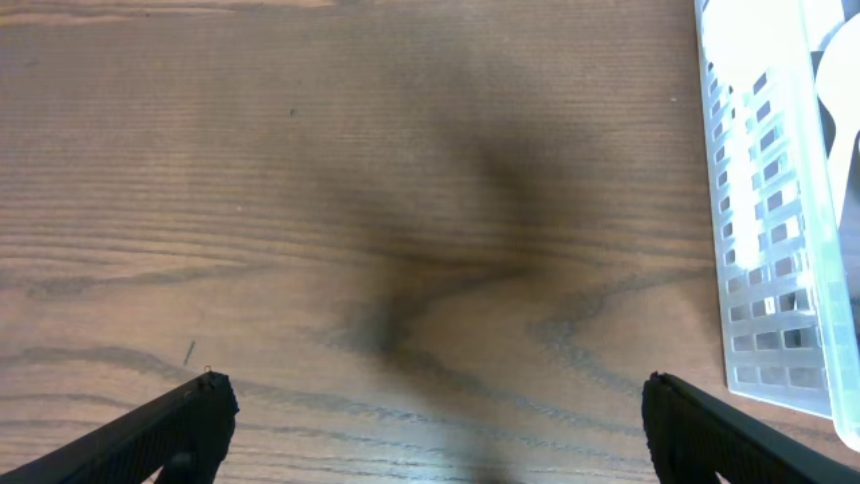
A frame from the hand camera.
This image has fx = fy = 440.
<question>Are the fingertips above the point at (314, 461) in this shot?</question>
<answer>Yes.</answer>
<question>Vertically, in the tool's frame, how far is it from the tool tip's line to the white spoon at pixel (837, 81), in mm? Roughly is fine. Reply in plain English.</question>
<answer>To bring the jaws onto the white spoon at pixel (837, 81) vertically in the wrist view, the gripper should travel 47 mm up.</answer>
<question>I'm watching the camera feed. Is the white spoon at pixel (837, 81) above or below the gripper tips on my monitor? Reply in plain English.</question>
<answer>The white spoon at pixel (837, 81) appears above the gripper tips in the picture.</answer>
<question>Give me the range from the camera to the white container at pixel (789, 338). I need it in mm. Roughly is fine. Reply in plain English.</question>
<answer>The distance between the lens and the white container at pixel (789, 338) is 165 mm.</answer>
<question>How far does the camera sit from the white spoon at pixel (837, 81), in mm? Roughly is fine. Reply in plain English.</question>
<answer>The camera is separated from the white spoon at pixel (837, 81) by 237 mm.</answer>
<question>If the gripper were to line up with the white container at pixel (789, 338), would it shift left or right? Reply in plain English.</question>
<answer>To line up with the white container at pixel (789, 338), the gripper must shift right.</answer>
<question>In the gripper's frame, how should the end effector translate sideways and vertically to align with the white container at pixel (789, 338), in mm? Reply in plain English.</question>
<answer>The in-plane displacement from the gripper axis to the white container at pixel (789, 338) amounts to 137 mm right and 33 mm down.</answer>
